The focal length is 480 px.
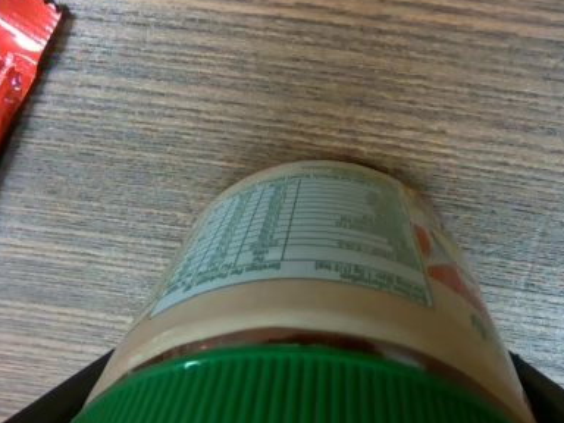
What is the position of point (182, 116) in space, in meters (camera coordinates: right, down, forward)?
(-0.022, -0.021, 0.106)

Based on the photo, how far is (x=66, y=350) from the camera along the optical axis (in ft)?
0.467

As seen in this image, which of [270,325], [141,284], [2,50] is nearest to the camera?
[270,325]

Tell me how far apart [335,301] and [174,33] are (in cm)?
6.7

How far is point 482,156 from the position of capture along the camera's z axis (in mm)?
101

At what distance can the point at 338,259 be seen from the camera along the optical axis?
2.77 inches

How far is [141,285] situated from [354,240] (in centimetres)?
7.3

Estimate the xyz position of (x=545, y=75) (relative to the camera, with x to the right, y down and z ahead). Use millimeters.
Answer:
(54, -28, 92)

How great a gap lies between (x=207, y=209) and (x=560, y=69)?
0.080 metres

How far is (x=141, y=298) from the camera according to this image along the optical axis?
131 millimetres

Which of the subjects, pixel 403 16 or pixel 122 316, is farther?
pixel 122 316

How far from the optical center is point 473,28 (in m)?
0.090

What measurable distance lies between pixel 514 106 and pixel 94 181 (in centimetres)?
9.7

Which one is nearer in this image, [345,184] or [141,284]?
[345,184]

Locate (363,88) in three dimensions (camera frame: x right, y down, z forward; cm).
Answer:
(1.7, -2.6, 9.9)

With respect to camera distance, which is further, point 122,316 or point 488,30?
point 122,316

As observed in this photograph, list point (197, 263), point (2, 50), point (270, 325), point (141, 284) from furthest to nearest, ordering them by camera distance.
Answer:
point (141, 284) > point (2, 50) > point (197, 263) > point (270, 325)

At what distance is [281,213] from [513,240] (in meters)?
0.060

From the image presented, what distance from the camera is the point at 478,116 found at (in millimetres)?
98

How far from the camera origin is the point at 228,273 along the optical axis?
7.2cm

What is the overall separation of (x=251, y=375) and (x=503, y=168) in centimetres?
7.6

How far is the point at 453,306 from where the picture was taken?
0.071 metres

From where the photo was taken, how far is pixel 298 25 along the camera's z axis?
3.73 inches
